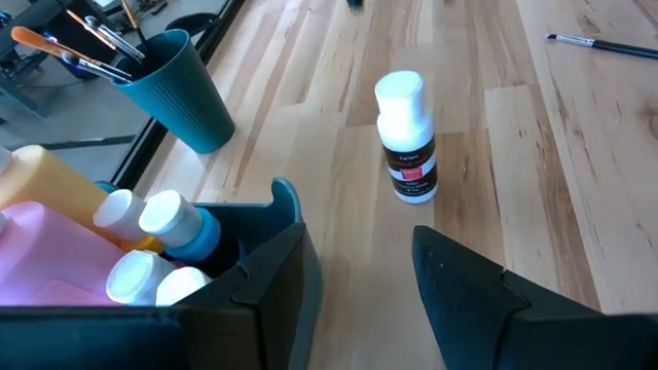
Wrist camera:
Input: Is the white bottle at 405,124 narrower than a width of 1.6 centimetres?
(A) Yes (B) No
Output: (B) No
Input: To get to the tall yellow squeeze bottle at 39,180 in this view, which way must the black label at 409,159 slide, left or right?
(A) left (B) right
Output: (A) left
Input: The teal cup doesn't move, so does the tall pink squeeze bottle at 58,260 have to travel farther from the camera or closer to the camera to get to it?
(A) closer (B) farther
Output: (B) farther
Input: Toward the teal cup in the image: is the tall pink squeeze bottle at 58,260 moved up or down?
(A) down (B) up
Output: (B) up
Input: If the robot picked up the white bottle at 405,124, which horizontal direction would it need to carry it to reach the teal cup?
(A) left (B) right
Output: (A) left
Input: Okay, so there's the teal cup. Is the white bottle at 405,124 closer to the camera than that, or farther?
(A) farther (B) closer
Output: (B) closer
